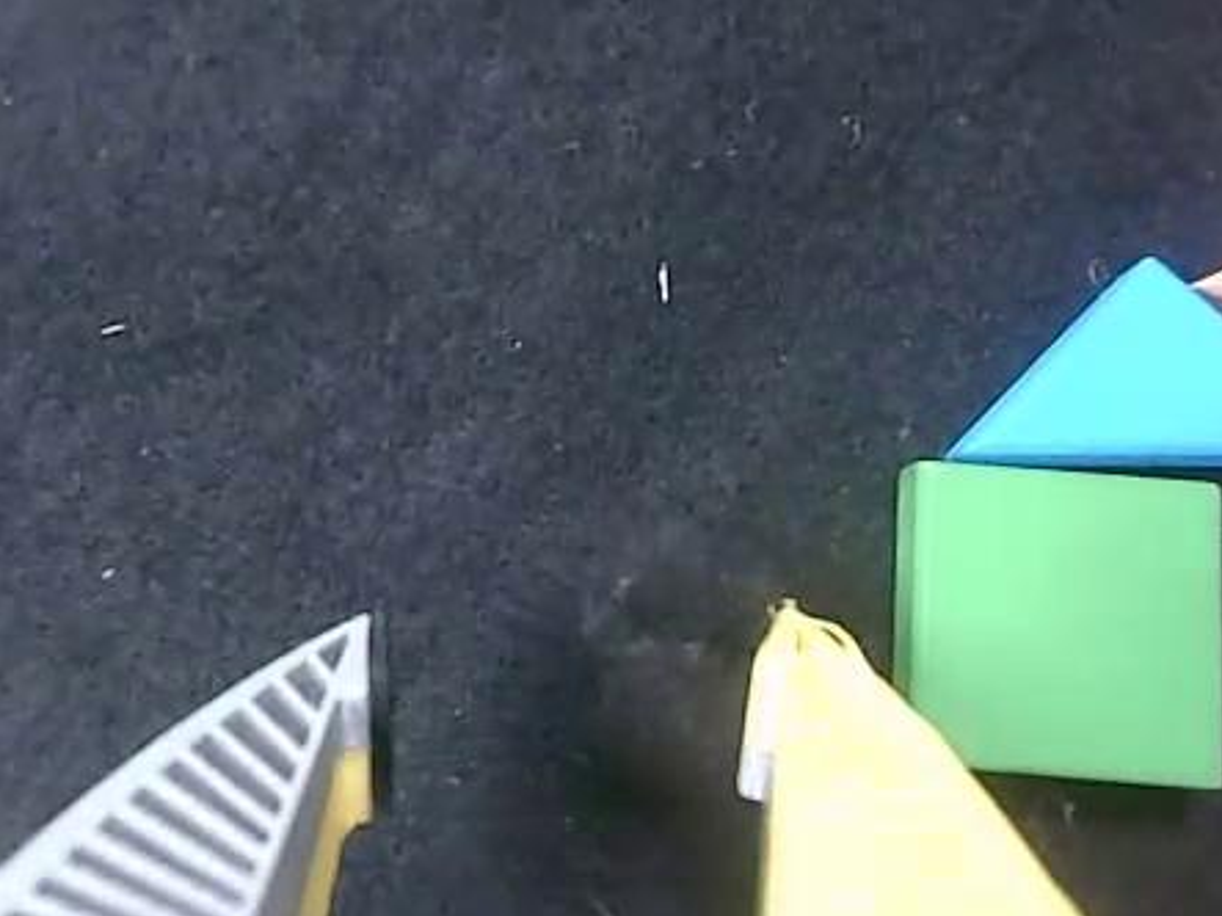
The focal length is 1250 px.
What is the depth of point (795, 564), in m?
0.154
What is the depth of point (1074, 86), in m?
0.161
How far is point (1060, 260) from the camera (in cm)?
15.9
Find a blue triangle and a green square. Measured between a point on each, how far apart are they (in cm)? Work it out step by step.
Blue triangle: at (1154, 382), depth ≈ 14.9 cm
Green square: at (1057, 591), depth ≈ 14.6 cm
Gap in the image plane ≈ 2.8 cm
Depth gap = 14.9 - 14.6 = 0.3 cm
Distance = √(gap in the image plane² + depth gap²) = √(2.8² + 0.3²) = 2.8 cm
